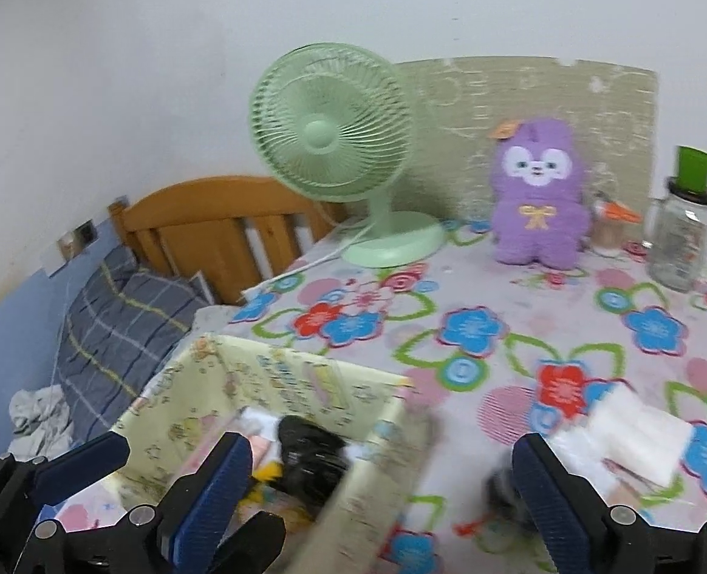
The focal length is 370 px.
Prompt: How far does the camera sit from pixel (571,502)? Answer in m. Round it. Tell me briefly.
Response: Somewhere near 0.07 m.

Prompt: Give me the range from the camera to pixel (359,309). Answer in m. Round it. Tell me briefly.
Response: I'd estimate 0.47 m.

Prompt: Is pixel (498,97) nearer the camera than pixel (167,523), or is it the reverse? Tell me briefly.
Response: Pixel (167,523) is nearer.

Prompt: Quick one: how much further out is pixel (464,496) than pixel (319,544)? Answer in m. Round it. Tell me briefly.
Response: Pixel (464,496) is 0.09 m farther back.

